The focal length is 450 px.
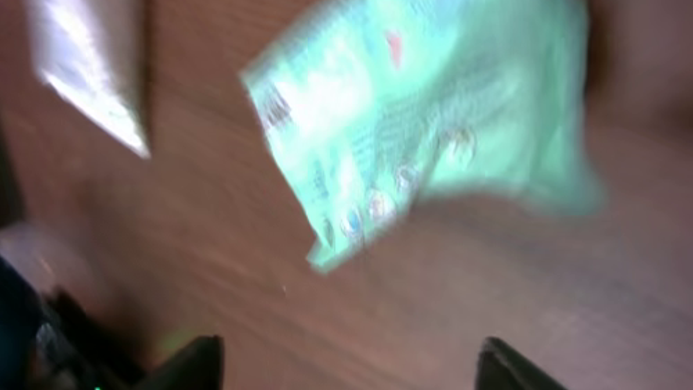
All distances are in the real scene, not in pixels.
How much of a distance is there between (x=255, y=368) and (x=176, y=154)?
14.4cm

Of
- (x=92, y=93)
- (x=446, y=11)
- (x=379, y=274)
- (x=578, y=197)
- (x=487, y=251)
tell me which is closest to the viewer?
(x=446, y=11)

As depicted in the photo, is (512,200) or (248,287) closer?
(512,200)

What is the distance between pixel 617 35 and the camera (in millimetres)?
117

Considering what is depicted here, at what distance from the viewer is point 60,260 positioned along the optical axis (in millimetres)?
460

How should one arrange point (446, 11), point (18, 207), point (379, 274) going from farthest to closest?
point (18, 207), point (379, 274), point (446, 11)

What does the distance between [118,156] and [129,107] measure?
0.241ft

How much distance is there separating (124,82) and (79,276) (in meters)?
0.289

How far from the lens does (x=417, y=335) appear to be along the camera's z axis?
194mm

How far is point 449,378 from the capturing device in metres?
0.192

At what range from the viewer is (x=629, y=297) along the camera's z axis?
0.136 m

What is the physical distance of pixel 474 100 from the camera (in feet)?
0.401

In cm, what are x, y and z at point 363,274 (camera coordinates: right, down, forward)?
(0.8, 3.5, 20.2)

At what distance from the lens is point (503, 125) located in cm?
12.2

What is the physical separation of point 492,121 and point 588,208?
0.140ft

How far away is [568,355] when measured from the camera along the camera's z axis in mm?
155

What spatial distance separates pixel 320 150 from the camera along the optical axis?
0.502 ft

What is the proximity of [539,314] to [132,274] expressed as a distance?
1.028 feet

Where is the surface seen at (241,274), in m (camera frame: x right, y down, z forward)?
(-0.061, 0.046, 0.261)

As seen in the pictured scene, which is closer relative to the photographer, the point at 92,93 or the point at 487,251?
the point at 487,251

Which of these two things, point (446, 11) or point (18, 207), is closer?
point (446, 11)

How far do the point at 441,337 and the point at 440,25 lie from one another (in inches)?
4.94

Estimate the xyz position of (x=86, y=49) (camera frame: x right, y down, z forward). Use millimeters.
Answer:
(-124, -69, 213)
